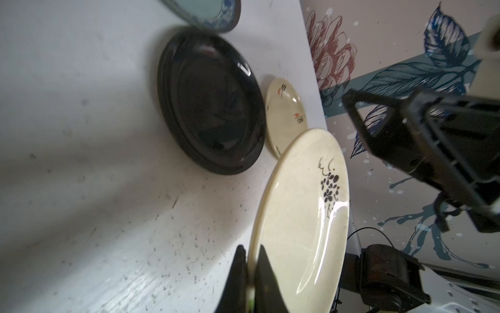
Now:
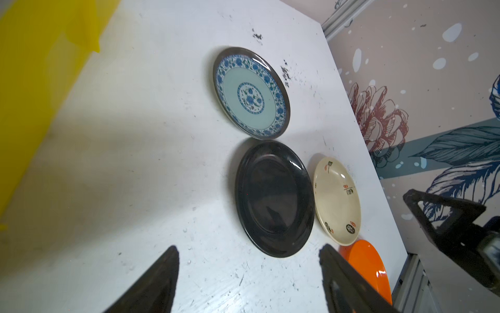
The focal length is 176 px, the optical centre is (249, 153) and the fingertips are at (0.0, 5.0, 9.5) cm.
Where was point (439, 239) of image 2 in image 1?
[373, 141]
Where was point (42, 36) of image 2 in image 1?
out of view
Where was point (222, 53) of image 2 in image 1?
out of view
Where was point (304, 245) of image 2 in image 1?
[254, 163]
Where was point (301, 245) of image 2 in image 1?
[251, 162]
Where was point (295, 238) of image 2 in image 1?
[245, 152]
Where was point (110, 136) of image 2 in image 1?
out of view
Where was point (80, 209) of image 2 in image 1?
out of view
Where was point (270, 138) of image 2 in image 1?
[213, 31]
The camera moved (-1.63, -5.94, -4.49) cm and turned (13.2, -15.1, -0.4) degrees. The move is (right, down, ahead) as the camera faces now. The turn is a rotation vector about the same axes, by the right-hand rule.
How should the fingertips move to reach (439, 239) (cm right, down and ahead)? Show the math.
In image 1: (373, 141)
Lens distortion: small, but non-square pixels can throw off triangulation
Depth: about 21.2 cm
Right of the camera: about 23.1 cm
Down from the camera: about 9.8 cm
Offset = (right, down, depth) - fingertips = (23.1, 9.8, 21.2) - (0.0, 5.0, 9.5) = (23.1, 4.8, 11.7) cm
Would the fingertips close on that exact spot? no
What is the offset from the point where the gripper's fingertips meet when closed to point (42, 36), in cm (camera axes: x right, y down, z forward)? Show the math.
In image 1: out of view, so can't triangulate
Depth: about 8.7 cm
Right of the camera: about -10.3 cm
Down from the camera: about -5.4 cm
Offset = (right, down, depth) - fingertips = (-10.3, -5.4, 8.7) - (0.0, 5.0, 9.5) = (-10.3, -10.4, -0.8) cm
Would the fingertips close on that exact spot? no
